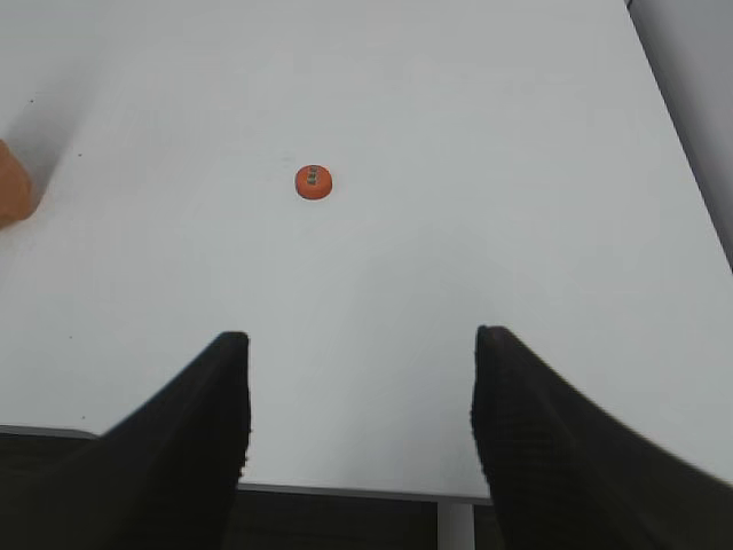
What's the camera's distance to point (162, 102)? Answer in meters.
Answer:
~0.492 m
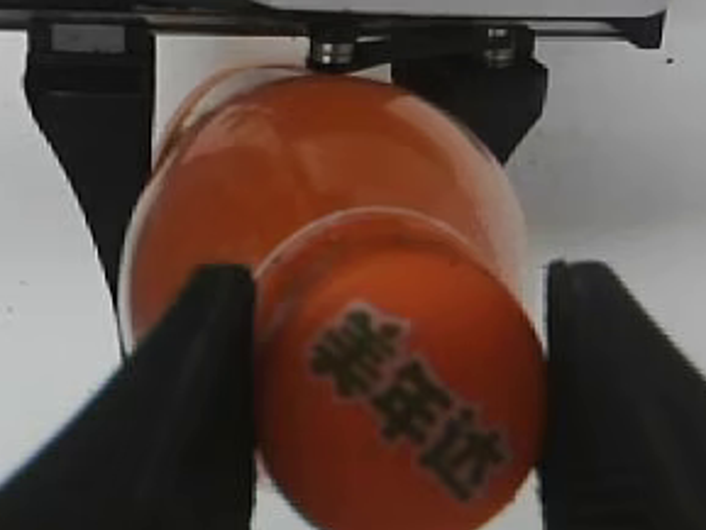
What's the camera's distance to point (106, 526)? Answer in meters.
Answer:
~0.078 m
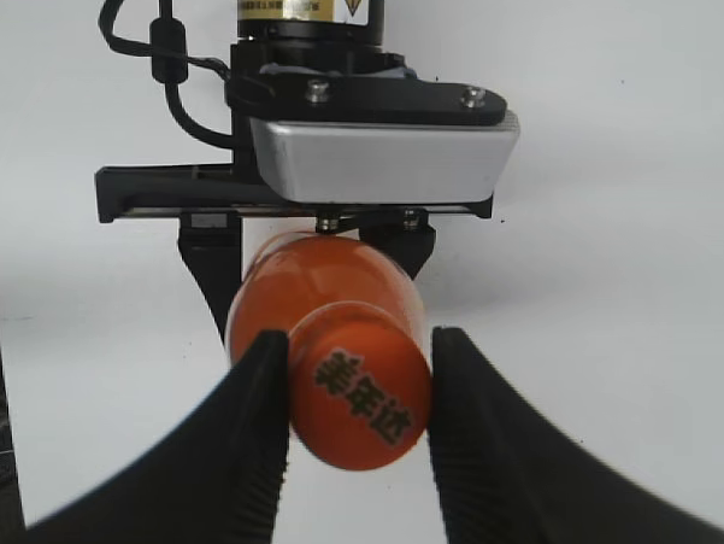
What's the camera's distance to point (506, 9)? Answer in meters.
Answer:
~0.356 m
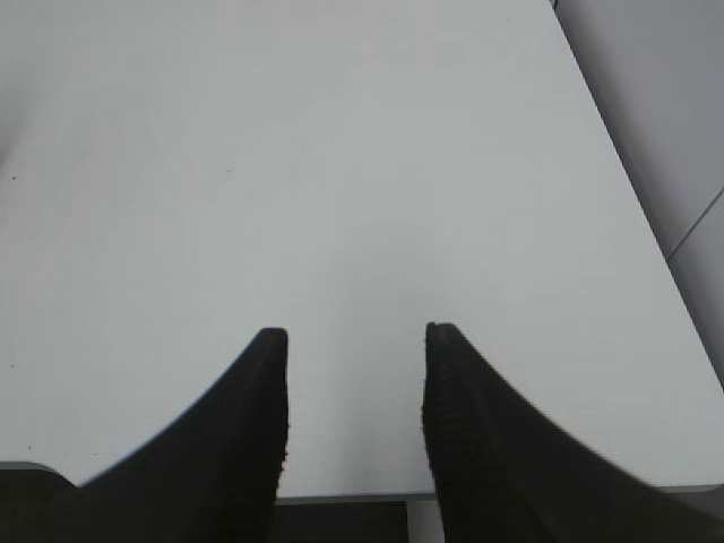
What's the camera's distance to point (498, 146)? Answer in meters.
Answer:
~0.445 m
